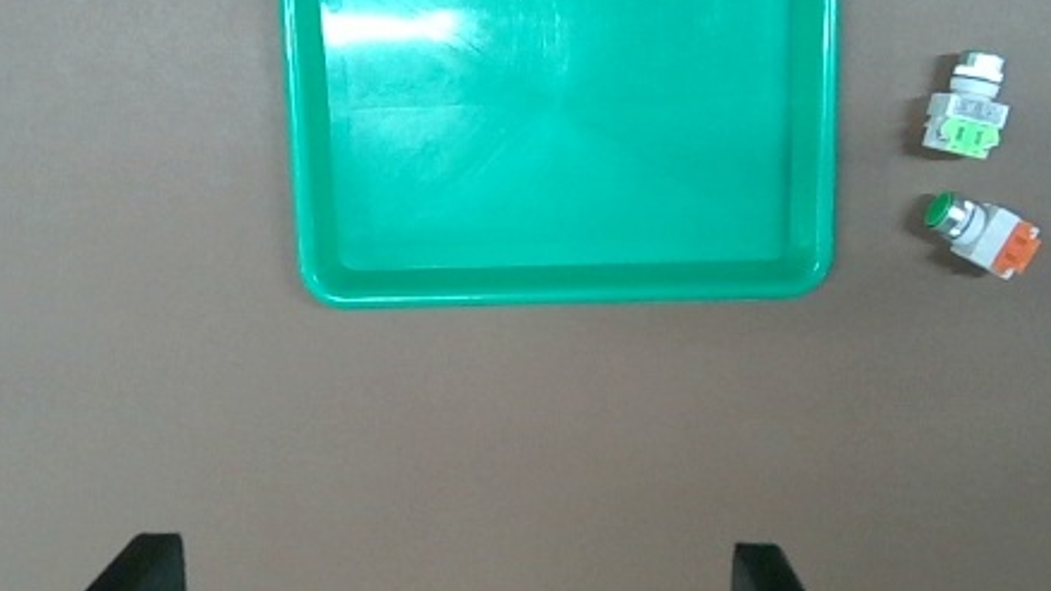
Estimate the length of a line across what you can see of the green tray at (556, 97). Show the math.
Real span ≈ 33.9 cm
Opposite edges: (287, 108), (837, 86)
Span in pixels = √((837 - 287)² + (108 - 86)²) = 550 px
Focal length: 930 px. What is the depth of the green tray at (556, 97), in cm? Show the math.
Distance from the camera = focal length × real span / span in pixels = 930 × 33.9 / 550 = 57.3 cm
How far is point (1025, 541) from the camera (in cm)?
63.8
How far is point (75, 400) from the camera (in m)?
0.636
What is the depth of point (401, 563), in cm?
65.2
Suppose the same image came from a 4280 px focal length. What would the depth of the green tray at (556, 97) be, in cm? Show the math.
Distance from the camera = focal length × real span / span in pixels = 4280 × 33.9 / 550 = 263.8 cm
